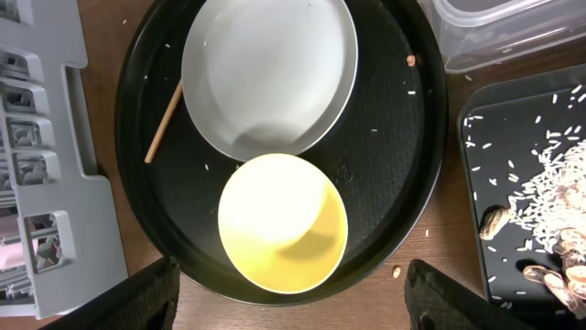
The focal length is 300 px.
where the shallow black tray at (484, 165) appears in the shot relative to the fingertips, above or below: above
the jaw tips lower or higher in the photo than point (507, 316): higher
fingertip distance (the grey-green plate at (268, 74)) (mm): 243
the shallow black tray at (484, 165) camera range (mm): 235
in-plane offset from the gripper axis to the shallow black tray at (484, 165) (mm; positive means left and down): [-154, 28]
